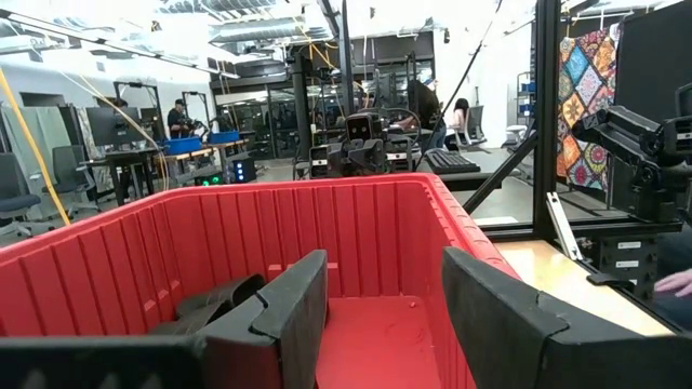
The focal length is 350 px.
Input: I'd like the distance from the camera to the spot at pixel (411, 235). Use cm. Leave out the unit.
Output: 53.3
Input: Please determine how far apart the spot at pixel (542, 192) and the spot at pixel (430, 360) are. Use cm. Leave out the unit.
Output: 49.6
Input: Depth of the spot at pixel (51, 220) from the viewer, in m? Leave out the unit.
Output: 4.483
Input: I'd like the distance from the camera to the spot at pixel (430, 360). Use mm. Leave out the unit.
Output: 420
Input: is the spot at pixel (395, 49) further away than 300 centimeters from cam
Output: Yes.
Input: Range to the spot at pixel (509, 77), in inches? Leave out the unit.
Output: 210.5
